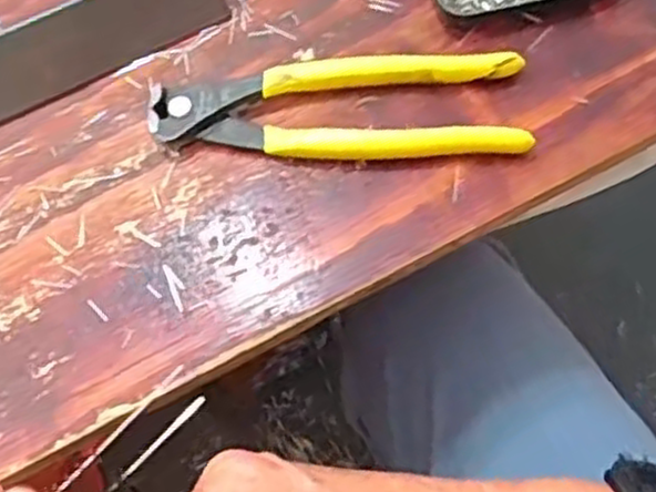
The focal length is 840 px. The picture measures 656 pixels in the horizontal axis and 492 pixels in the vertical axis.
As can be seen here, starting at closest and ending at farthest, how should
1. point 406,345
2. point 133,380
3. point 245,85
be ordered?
point 133,380, point 245,85, point 406,345

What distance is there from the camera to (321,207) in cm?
36.8

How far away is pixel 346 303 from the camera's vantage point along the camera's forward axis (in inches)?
13.98

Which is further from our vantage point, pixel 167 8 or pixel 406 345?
pixel 406 345

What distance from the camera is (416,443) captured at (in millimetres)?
466

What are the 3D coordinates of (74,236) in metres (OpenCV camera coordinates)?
(-0.110, -0.004, 0.364)

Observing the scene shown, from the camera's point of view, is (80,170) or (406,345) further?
(406,345)

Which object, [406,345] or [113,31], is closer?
[113,31]

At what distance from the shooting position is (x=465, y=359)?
1.534ft

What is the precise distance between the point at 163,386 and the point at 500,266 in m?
0.244

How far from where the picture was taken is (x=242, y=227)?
36.6 cm

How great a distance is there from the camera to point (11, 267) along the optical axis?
360 millimetres

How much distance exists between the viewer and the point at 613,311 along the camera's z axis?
41.72 inches

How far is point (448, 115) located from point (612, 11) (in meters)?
0.097

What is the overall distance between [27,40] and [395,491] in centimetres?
26.5

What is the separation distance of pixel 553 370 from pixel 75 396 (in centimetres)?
26.8

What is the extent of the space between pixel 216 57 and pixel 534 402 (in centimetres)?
24.8

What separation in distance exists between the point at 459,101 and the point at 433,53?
0.026 meters

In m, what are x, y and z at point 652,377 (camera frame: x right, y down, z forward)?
(0.396, 0.160, 1.030)

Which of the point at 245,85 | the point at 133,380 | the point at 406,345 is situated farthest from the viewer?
the point at 406,345

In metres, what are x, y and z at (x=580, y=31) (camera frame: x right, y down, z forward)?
(0.118, -0.100, 0.389)

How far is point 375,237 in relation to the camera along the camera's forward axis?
36.3 cm

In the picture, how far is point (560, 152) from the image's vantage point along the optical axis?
37.2 centimetres
